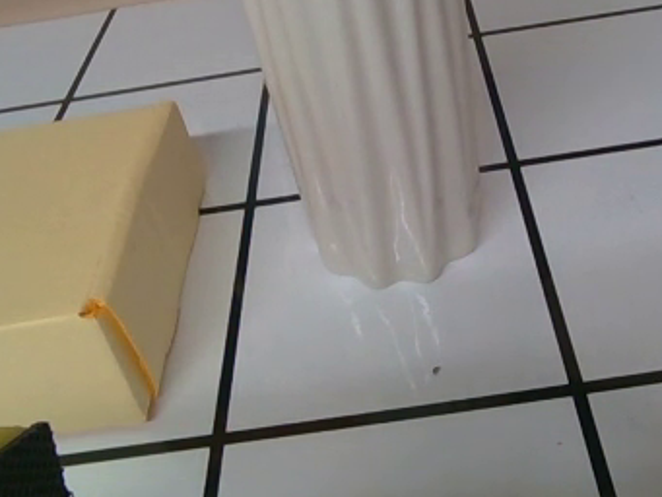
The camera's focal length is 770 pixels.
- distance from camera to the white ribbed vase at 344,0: 18 centimeters
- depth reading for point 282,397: 23 centimeters
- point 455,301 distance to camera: 24 centimeters
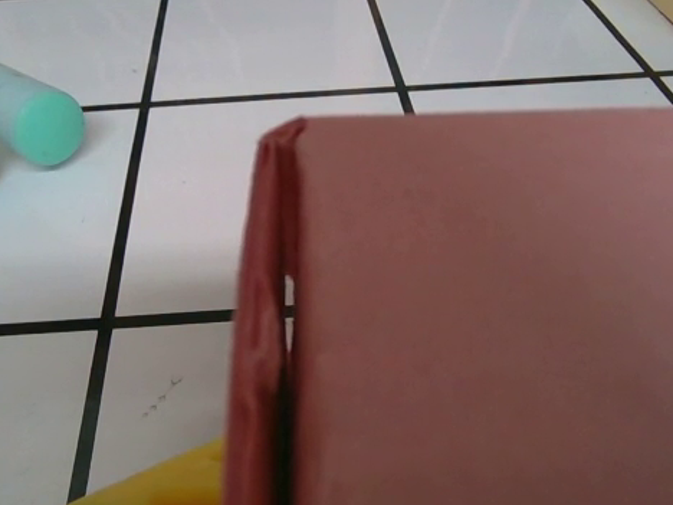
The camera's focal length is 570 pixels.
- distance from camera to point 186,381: 14 centimeters
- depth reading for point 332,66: 23 centimeters
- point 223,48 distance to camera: 24 centimeters
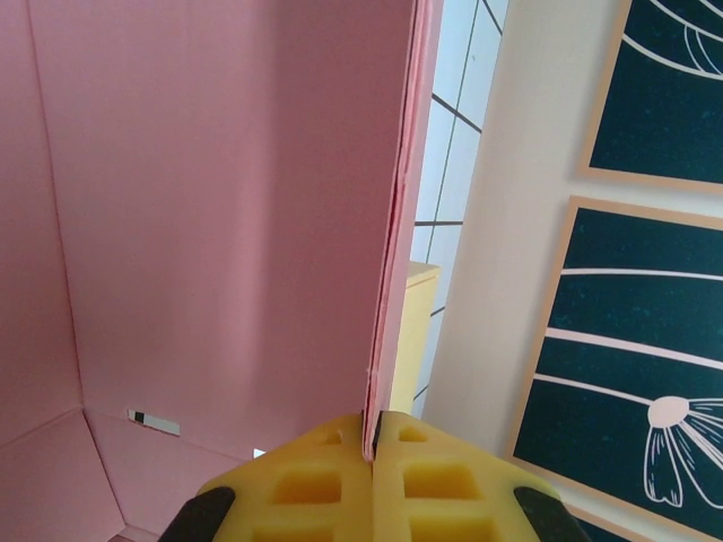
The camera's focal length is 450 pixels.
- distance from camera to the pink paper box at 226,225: 10 centimeters
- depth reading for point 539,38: 48 centimeters
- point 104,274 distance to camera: 12 centimeters
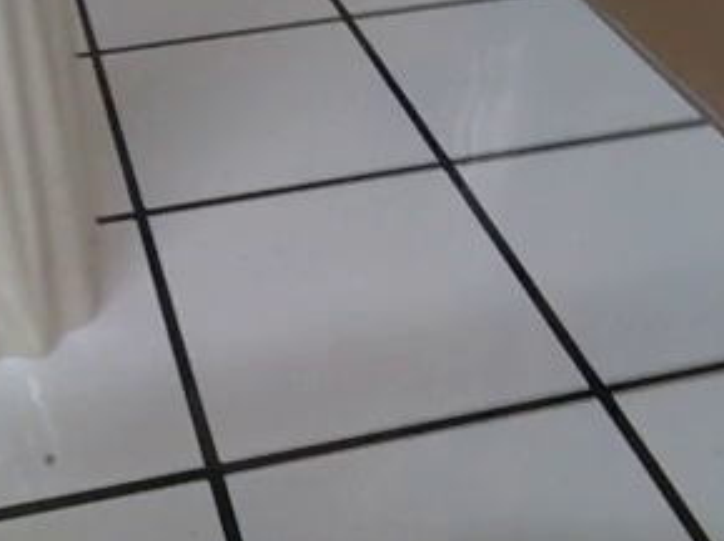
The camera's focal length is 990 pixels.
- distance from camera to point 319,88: 36 centimeters
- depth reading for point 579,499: 23 centimeters
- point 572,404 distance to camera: 26 centimeters
